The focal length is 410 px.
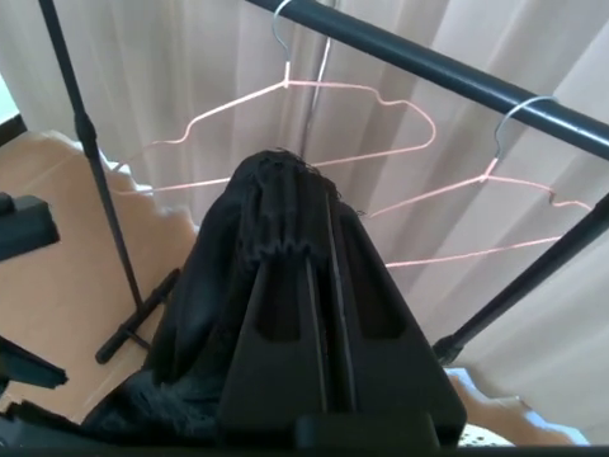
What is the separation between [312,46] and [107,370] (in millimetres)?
1125

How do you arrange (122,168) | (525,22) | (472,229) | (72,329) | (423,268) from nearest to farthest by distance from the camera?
(525,22)
(472,229)
(423,268)
(72,329)
(122,168)

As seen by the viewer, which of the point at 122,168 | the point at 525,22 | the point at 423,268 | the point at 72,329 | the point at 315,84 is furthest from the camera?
the point at 122,168

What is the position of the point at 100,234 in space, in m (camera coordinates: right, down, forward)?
(-0.788, 0.022, 1.557)

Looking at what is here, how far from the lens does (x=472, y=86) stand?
1.073 ft

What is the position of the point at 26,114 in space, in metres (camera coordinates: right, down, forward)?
(-1.220, -0.498, 1.737)

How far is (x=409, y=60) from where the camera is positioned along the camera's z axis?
1.105 ft

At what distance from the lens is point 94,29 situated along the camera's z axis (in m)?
1.149

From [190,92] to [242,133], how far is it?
0.582 feet

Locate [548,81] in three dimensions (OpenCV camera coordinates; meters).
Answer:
(0.388, -0.234, 0.674)

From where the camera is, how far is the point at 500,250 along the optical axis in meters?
0.996

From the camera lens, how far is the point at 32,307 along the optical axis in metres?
1.342

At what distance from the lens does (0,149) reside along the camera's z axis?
1.721m

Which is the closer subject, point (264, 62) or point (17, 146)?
point (264, 62)

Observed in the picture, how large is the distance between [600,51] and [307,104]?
1.679 feet

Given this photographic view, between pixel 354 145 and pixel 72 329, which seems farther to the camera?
pixel 72 329

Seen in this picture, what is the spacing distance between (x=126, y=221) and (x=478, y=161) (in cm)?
131.1

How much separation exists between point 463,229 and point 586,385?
598 mm

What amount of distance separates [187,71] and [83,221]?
0.870 metres

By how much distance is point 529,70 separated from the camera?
68.4cm

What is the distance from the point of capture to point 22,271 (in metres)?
1.412

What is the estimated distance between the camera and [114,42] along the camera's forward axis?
3.753 feet

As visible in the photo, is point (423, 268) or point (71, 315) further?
point (71, 315)
